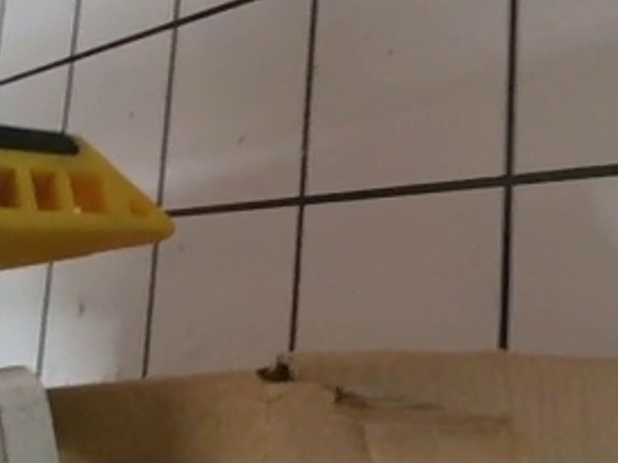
viewer distance to the point at (19, 255) = 229 mm
viewer distance to the point at (371, 219) = 351 mm
viewer distance to the point at (46, 66) = 551 mm
viewer distance to the point at (598, 17) = 295 mm
